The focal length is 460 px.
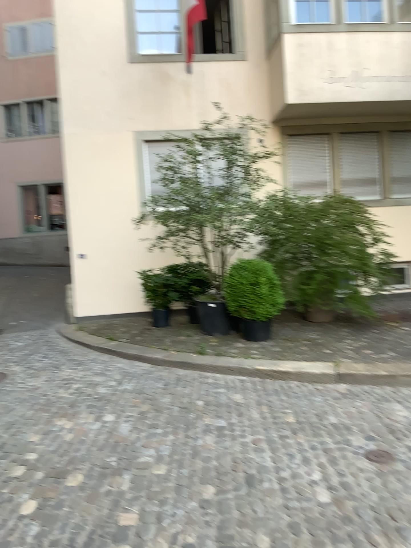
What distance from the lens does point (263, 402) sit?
401cm

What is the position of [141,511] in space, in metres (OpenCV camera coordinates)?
(-0.35, 1.30, 2.48)

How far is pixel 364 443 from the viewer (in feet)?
10.3

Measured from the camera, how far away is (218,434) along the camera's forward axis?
3379 millimetres

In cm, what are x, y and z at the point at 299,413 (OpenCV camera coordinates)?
(76, 115, 373)

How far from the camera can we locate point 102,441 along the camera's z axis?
3.37 meters

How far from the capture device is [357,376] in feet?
15.1

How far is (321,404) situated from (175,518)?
1890mm

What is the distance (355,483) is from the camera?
2.63m

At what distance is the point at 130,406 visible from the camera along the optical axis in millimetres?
4027

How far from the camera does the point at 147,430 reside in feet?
11.5

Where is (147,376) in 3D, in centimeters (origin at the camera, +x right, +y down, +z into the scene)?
(-63, 112, 489)

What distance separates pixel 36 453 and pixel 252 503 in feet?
5.32

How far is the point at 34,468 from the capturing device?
3.01 meters
